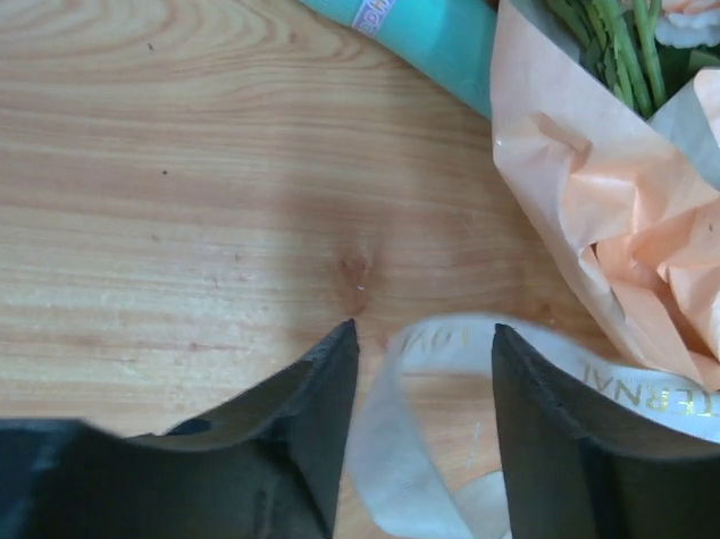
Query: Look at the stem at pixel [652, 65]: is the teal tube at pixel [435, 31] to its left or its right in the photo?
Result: left
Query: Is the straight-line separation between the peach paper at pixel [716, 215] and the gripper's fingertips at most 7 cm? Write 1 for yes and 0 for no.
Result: 0
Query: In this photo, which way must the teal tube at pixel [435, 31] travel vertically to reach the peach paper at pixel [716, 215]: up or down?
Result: down
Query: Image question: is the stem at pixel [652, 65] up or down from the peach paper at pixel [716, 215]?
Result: up
